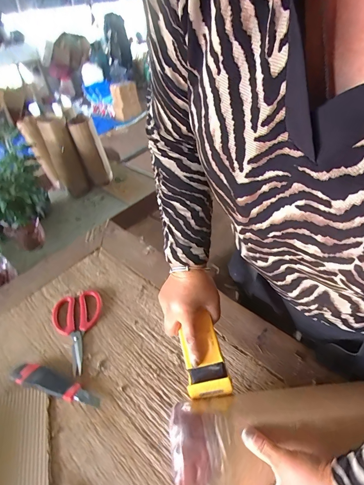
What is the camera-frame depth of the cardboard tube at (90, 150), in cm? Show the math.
Edge pixels: (76, 116), (106, 185)
Real span across the view ≈ 35.3 cm
Span in the image = √((106 - 76)² + (185 - 116)²) = 75 px
Focal length ≈ 290 px
Distance from the camera = focal length × real span / span in the image = 290 × 35.3 / 75 = 136.5 cm
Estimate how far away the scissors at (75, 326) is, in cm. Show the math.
Edge pixels: (99, 294), (74, 376)
Real span across the view ≈ 18.5 cm
Span in the image = √((99 - 74)² + (376 - 294)²) = 86 px
Distance from the camera = focal length × real span / span in the image = 290 × 18.5 / 86 = 62.4 cm
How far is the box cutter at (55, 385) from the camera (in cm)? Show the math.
Edge pixels: (11, 371), (100, 402)
Real span across the view ≈ 17.2 cm
Span in the image = √((100 - 11)² + (402 - 371)²) = 94 px
Distance from the camera = focal length × real span / span in the image = 290 × 17.2 / 94 = 53.1 cm
